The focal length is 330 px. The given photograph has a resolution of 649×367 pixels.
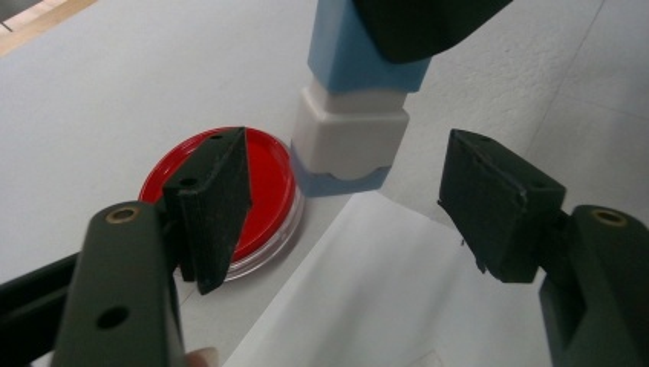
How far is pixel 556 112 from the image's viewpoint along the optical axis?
0.562 feet

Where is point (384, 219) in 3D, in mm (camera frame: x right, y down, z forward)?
(27, 16, 150)

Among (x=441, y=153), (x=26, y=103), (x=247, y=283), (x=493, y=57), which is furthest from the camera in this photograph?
(x=26, y=103)

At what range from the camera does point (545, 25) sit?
0.696 ft

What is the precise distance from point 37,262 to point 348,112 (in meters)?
0.18

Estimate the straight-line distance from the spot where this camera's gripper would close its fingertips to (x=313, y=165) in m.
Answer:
0.03

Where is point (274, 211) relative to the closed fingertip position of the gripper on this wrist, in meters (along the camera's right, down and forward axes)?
(-0.026, 0.017, 0.037)

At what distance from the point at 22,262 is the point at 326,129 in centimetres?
18.4

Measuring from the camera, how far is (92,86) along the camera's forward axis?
0.24 metres

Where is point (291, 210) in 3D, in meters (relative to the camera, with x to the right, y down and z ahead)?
(-0.015, 0.012, 0.147)

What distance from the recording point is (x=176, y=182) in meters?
0.07

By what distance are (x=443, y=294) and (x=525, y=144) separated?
89 millimetres

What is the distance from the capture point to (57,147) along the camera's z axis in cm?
20.8

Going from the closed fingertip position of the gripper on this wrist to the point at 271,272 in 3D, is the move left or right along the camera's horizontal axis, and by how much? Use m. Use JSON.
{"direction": "left", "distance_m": 0.028}

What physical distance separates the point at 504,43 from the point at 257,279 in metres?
0.20

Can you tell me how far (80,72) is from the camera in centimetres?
25.4

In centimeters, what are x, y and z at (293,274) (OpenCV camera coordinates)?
(-1.3, 3.9, 14.2)

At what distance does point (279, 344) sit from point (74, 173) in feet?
0.53

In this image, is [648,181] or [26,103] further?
[26,103]

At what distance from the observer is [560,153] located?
0.516ft

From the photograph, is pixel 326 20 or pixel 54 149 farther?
pixel 54 149

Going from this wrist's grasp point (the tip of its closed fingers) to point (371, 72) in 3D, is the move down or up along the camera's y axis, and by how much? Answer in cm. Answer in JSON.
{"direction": "up", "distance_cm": 1.7}

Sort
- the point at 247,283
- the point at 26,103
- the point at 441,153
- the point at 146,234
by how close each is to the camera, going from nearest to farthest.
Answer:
the point at 146,234 < the point at 247,283 < the point at 441,153 < the point at 26,103

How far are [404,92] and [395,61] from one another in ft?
0.04

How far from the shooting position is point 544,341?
0.12m

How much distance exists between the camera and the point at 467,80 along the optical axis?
19.3 centimetres

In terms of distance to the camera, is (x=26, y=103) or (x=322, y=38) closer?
(x=322, y=38)
